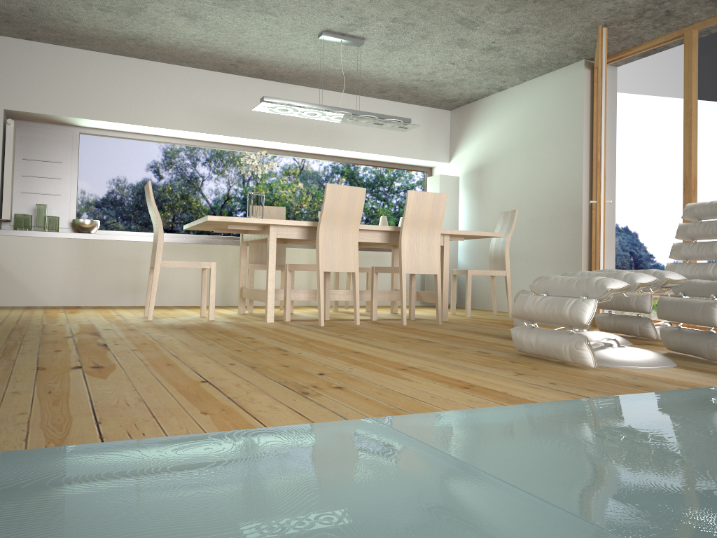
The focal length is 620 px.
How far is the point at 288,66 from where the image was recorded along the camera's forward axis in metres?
6.27

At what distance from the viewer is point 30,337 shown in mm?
3290

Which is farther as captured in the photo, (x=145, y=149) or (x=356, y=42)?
(x=145, y=149)

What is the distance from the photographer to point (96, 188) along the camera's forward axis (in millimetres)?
6363

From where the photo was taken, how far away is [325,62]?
20.1 feet

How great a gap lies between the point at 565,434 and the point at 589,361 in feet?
3.80

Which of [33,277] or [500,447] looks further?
[33,277]

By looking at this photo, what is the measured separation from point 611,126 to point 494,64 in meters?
1.28

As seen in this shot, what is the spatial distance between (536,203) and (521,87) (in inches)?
50.9

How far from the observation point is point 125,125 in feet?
20.1

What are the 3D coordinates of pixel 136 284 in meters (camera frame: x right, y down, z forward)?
(-2.18, 0.34, 6.11)

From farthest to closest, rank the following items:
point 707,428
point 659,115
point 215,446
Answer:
point 659,115, point 707,428, point 215,446

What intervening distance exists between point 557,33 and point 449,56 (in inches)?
40.3

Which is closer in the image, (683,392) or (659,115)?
(683,392)

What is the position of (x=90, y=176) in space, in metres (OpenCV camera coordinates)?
(-2.73, -0.75, 6.34)

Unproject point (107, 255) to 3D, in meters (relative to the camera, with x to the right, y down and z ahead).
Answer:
(-2.42, 0.05, 5.99)

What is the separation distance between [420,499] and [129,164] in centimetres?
613

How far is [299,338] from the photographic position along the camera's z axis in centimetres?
355

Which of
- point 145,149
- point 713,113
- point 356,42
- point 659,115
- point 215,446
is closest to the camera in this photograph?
point 215,446

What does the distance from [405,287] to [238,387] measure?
9.07 ft

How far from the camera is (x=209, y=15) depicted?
5067mm

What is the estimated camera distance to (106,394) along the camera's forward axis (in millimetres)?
1873

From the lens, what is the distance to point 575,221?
5874 mm
